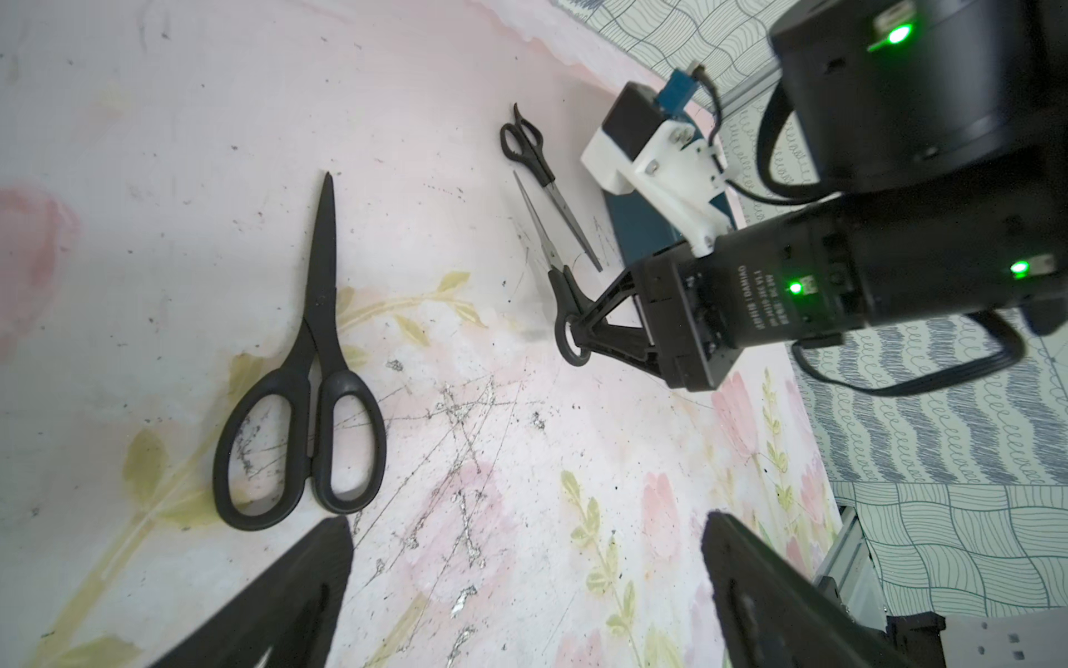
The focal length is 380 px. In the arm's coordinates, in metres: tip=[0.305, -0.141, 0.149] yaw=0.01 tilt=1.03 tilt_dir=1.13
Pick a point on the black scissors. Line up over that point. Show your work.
Black scissors: at (287, 381)
Spot straight below the gripper: (375, 519)
Gap right in the image ≈ -0.053 m
Gap up in the image ≈ 0.058 m
Image right, in the arm's axes = (cos(yaw), sin(yaw)) = (cos(0.01), sin(0.01)) = (1.000, 0.010)
Image up, in the arm's axes = (-sin(yaw), cos(yaw)) = (-0.010, 1.000)
Move = gap right · image right + gap up · image up = -0.053 · (1.000, 0.010) + 0.058 · (-0.010, 1.000) = (-0.054, 0.057) m
New position = tip + move = (0.305, -0.141) + (-0.054, 0.057) = (0.251, -0.084) m
Length of the move = √((-0.054)² + 0.057²) = 0.079 m
Lined up to begin with (within 0.02 m)? 0.079 ≥ 0.02, so no
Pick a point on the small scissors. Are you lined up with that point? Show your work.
Small scissors: at (524, 133)
Spot straight below the gripper: (375, 519)
Gap right in the image ≈ 0.080 m
Gap up in the image ≈ 0.291 m
Image right, in the arm's axes = (cos(yaw), sin(yaw)) = (cos(0.01), sin(0.01)) = (1.000, 0.010)
Image up, in the arm's axes = (-sin(yaw), cos(yaw)) = (-0.010, 1.000)
Move = gap right · image right + gap up · image up = 0.080 · (1.000, 0.010) + 0.291 · (-0.010, 1.000) = (0.077, 0.292) m
New position = tip + move = (0.305, -0.141) + (0.077, 0.292) = (0.382, 0.151) m
Length of the move = √(0.077² + 0.292²) = 0.302 m
Lined up (within 0.02 m)? 0.302 ≥ 0.02, so no
